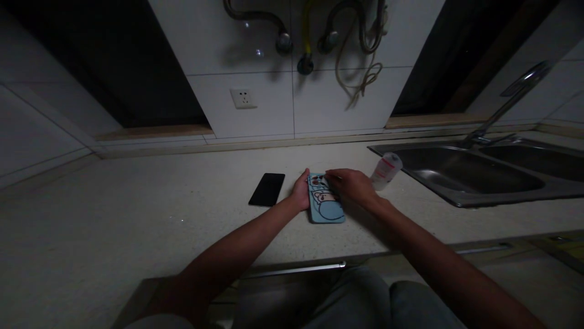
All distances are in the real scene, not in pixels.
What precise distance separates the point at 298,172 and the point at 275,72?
47.3cm

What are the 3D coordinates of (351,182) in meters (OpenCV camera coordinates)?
(0.131, 0.048, 0.303)

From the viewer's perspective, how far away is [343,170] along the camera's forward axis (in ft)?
1.063

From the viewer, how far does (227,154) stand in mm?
673

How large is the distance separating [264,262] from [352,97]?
2.434ft

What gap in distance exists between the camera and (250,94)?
0.540m

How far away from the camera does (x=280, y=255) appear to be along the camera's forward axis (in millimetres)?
266

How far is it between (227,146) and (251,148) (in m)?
0.114

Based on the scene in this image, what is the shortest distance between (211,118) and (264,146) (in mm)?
265

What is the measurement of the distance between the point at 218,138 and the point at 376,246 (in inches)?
28.88

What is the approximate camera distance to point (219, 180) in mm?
484

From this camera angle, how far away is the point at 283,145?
2.308 feet

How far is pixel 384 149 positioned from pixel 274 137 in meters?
0.524

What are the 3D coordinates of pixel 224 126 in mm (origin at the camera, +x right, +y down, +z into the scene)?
(-281, -226, 618)

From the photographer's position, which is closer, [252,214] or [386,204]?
[386,204]

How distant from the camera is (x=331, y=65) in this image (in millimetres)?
494

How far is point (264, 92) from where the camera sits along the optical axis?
1.786 ft

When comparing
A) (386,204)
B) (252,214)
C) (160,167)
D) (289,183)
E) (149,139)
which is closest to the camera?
(386,204)

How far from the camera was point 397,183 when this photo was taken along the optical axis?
43.6cm

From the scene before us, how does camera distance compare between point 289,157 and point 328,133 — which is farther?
point 328,133

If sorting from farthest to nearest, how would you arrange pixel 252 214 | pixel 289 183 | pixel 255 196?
pixel 289 183, pixel 255 196, pixel 252 214

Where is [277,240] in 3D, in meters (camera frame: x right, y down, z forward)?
(-0.025, 0.207, 0.294)

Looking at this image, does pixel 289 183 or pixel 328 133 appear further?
pixel 328 133
